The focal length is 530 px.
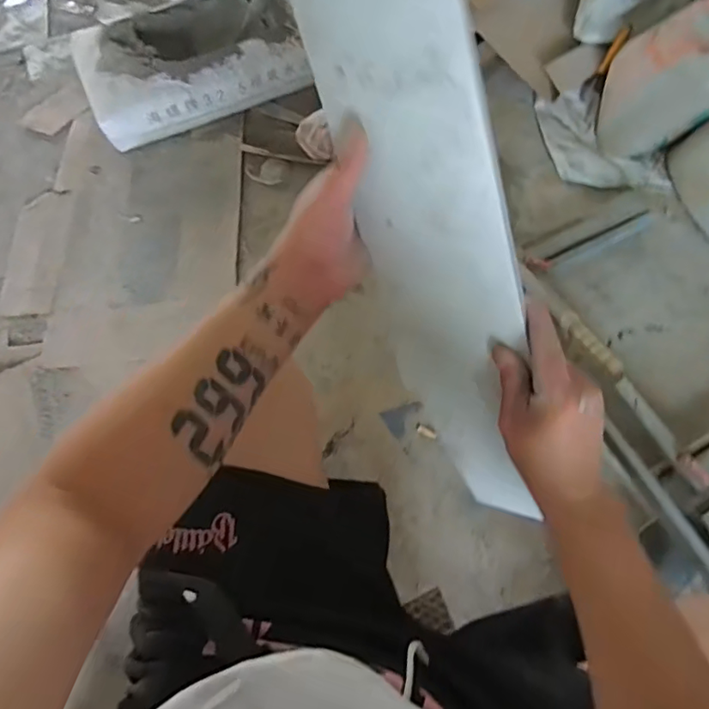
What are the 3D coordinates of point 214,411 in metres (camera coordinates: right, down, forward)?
(-0.098, 0.038, 0.398)

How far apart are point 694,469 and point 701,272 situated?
470 millimetres

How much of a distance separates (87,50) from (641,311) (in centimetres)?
150.5

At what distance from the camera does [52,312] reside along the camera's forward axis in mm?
1246

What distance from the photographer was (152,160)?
1.365m

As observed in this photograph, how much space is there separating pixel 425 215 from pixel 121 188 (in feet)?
3.900

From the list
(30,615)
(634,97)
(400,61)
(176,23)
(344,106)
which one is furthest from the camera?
(176,23)

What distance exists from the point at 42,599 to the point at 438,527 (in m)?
0.750

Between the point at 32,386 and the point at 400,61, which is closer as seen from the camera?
the point at 400,61

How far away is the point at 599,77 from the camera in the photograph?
1245 mm

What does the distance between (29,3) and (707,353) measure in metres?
2.178

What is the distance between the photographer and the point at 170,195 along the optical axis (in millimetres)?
1324

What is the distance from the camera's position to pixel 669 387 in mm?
1002

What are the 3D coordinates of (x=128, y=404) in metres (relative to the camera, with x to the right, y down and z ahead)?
(-0.148, 0.030, 0.375)

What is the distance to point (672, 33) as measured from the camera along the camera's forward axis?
99.8 cm

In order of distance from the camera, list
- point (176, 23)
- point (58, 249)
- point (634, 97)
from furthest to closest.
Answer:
point (176, 23), point (58, 249), point (634, 97)

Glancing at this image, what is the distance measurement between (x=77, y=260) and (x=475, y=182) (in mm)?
1188

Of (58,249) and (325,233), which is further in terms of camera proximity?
(58,249)

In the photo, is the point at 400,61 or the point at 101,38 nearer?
the point at 400,61

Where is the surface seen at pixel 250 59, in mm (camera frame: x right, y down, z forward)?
(-264, -758, 1307)

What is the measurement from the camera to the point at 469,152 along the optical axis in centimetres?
33.3

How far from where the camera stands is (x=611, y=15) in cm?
117.4

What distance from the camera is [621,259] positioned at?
3.577 ft
